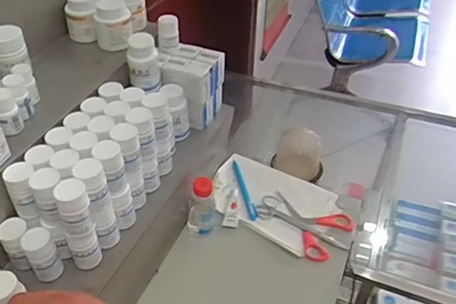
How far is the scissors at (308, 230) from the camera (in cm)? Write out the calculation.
Edge pixels: (259, 204), (349, 233)
True size across the view ≈ 14.9 cm
Size in the image = sqrt((349 - 259)^2 + (233 - 204)^2) = 95 px
Focal length ≈ 460 px
Depth = focal length * true size / size in the image = 460 * 14.9 / 95 = 72.1 cm
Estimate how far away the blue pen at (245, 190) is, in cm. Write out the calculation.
Edge pixels: (233, 160), (255, 220)
True size across the view ≈ 11.0 cm
Size in the image = sqrt((255 - 233)^2 + (220 - 160)^2) = 64 px
Depth = focal length * true size / size in the image = 460 * 11.0 / 64 = 79.1 cm
